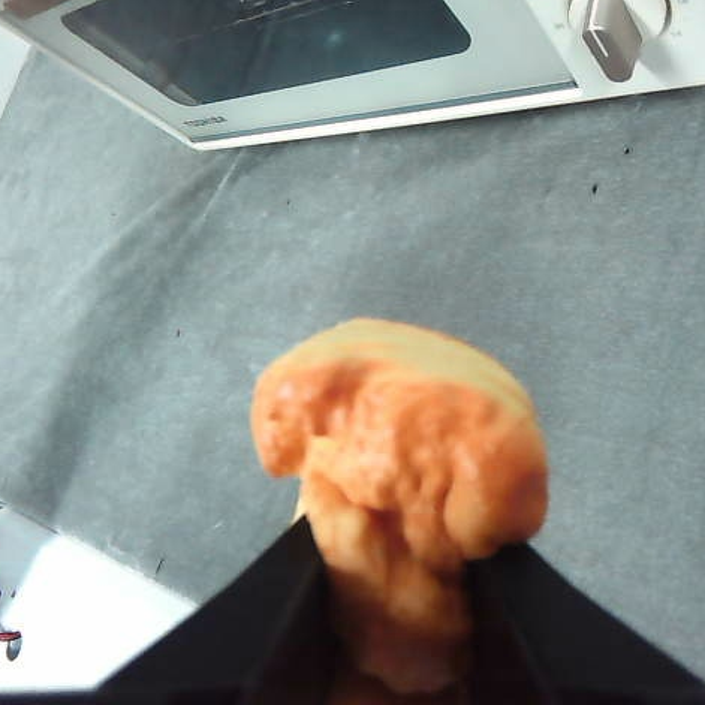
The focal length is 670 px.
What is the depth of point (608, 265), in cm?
31.0
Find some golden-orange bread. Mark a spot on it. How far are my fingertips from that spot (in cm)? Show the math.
Where the fingertips would meet: at (400, 505), depth ≈ 12.3 cm
Golden-orange bread: at (407, 434), depth ≈ 8.7 cm
Forward = object depth - fingertip depth = 8.7 - 12.3 = -3.6 cm
Right of the fingertips ≈ 0.1 cm
Down from the fingertips ≈ -1.8 cm
Straight-line distance = √(forward² + right² + down²) = √((-3.6)² + 0.1² + (-1.8)²) = 4.0 cm
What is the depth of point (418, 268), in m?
0.374
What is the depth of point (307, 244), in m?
0.432
